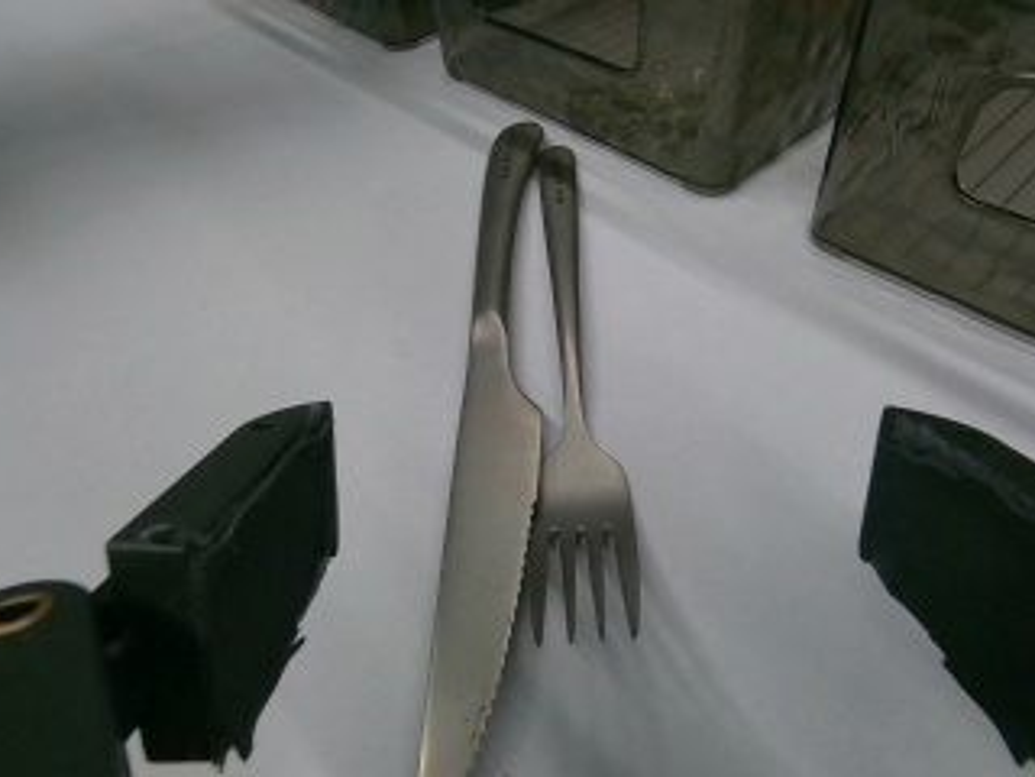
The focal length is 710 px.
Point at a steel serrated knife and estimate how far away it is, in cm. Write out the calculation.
Location: (499, 419)
Endpoints: (457, 447), (538, 456)
Apparent size = √((538 − 457)² + (456 − 447)²) = 81 px
Actual size ≈ 1.9 cm
Distance from the camera = focal length × actual size / apparent size = 710 × 1.9 / 81 = 16.7 cm
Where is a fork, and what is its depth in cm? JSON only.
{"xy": [583, 513], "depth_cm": 15.3}
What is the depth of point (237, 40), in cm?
35.3
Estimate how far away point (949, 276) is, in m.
0.185
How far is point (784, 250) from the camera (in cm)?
20.9
